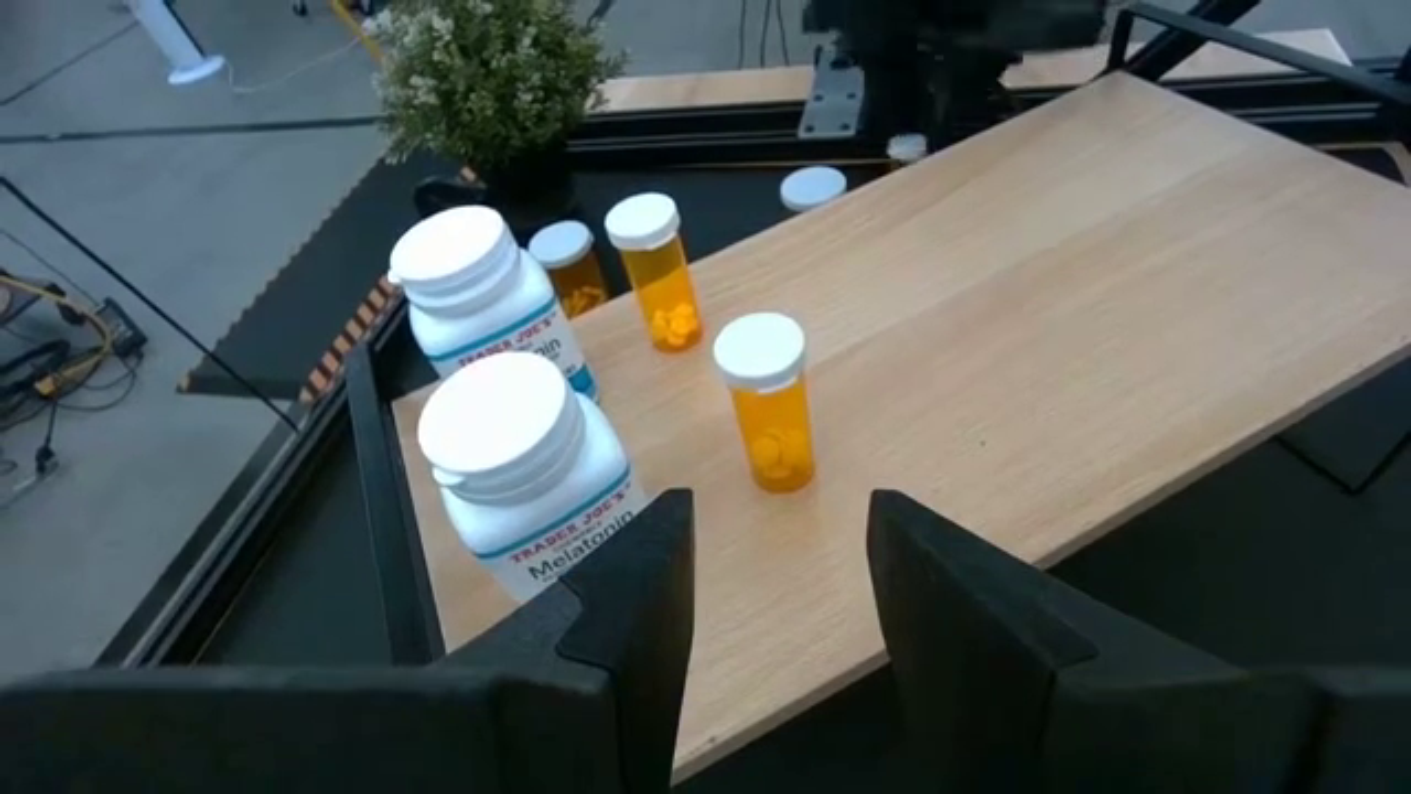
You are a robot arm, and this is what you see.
[INFO] physical length of the small orange bottle near (644, 219): 65 millimeters.
[INFO] lens-to-small orange bottle near (644, 219) distance: 259 millimeters.
[INFO] the white-capped bottle near (521, 448) depth (from camera): 167 millimeters.
[INFO] the white-capped bottle near (521, 448) ↔ the small orange bottle near (644, 219) distance: 122 millimeters.
